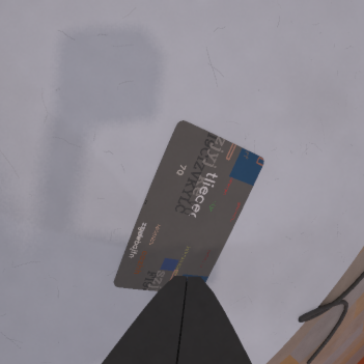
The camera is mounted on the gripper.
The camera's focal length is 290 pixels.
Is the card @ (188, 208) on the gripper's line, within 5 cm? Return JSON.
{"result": true}

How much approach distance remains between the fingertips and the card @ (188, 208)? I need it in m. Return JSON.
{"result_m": 0.023}

